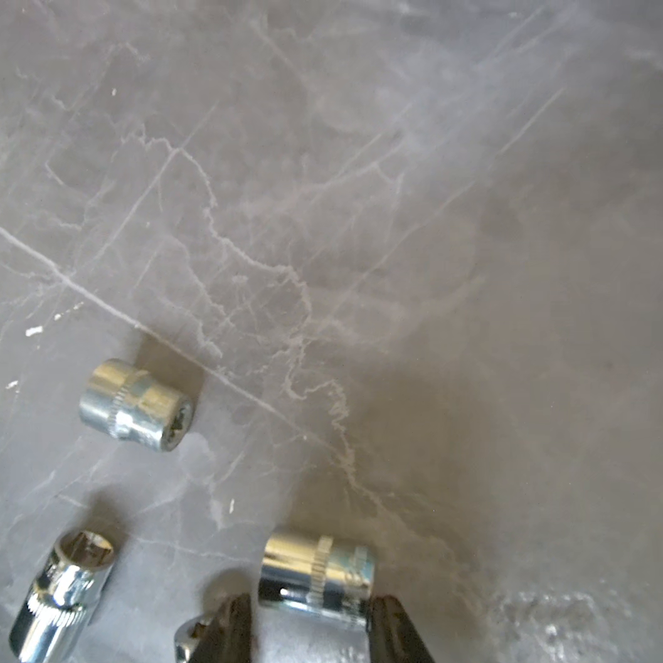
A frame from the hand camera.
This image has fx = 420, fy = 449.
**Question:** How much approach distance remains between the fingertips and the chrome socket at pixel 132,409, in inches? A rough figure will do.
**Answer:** 1in

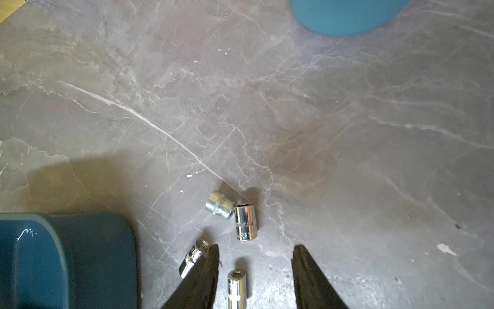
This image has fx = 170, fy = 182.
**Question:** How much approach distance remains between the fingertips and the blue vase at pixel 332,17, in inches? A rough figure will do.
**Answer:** 4in

